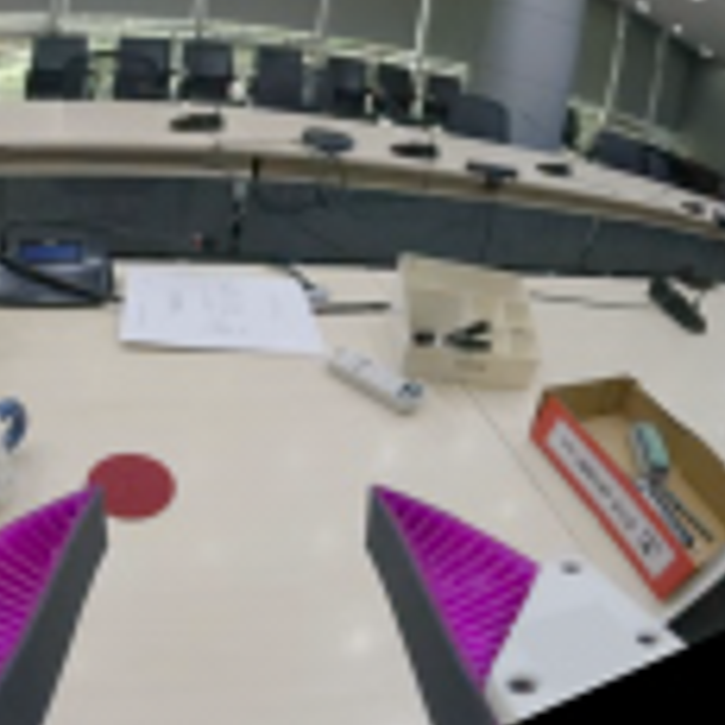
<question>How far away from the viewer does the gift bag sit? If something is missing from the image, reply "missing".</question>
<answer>missing</answer>
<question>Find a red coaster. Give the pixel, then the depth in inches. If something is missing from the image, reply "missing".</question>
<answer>x=141, y=488, 20.2 in</answer>
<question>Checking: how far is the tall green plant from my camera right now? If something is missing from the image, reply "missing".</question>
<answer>missing</answer>
